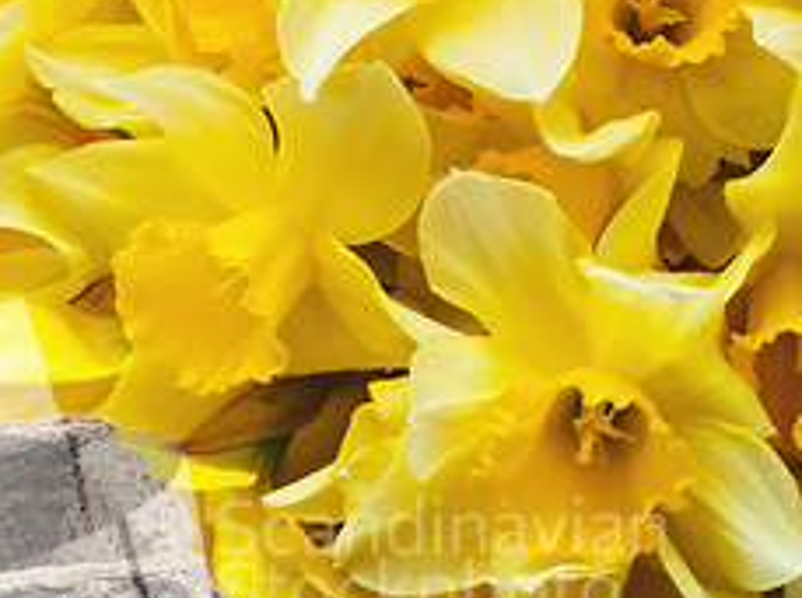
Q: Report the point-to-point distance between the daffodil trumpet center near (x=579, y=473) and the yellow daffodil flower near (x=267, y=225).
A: The distance is about 0.074 m.
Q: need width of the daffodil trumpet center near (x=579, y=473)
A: Somewhere near 0.038 m.
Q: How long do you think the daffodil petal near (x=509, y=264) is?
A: Around 0.039 m long.
